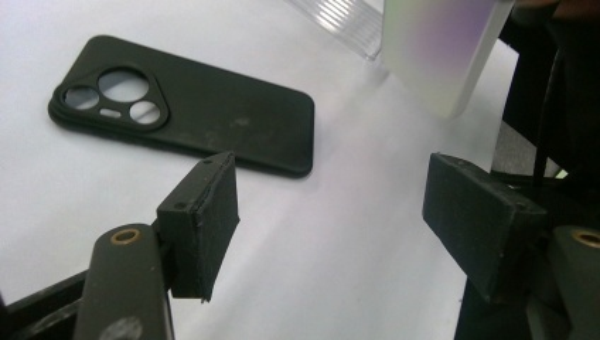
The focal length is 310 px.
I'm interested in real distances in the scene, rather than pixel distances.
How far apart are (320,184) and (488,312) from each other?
5.95 inches

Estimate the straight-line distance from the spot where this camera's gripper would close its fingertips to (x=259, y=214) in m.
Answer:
0.096

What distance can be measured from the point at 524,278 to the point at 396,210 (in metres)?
0.167

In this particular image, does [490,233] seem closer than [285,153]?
Yes

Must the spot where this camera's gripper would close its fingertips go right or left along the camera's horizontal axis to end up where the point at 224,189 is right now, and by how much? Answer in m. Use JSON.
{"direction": "left", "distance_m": 0.032}

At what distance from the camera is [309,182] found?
22.1 centimetres

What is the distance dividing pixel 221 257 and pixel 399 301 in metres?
0.156

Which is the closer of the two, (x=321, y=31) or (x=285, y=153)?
(x=285, y=153)

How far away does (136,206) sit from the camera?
174mm

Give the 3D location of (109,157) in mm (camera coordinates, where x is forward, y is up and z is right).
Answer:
(181, 7, -113)

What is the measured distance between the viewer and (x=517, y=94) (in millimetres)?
1162

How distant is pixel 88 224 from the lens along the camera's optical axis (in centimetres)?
16.2

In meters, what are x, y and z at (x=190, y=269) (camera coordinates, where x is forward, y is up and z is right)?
(0.074, -0.024, -0.026)

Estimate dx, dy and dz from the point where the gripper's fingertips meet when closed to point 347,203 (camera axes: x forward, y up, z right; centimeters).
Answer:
(11.2, -2.2, 2.4)

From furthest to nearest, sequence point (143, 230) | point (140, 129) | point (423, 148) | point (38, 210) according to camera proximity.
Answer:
1. point (423, 148)
2. point (140, 129)
3. point (38, 210)
4. point (143, 230)

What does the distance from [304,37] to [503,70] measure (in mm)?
284

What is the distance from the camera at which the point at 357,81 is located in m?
0.293

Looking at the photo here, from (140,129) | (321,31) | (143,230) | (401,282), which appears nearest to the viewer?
(143,230)

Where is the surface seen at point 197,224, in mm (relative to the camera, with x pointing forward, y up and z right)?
(71, -13, -24)

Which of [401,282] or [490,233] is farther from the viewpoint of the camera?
[401,282]

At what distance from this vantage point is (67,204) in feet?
0.533

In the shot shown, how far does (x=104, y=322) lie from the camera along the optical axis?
0.153ft

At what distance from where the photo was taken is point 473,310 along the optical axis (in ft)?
0.709

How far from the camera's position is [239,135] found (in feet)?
0.684

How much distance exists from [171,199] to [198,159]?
0.433 feet

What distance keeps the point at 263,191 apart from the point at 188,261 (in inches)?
5.21

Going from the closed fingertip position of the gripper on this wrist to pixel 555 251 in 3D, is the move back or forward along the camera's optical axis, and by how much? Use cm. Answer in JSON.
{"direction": "back", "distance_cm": 4.9}
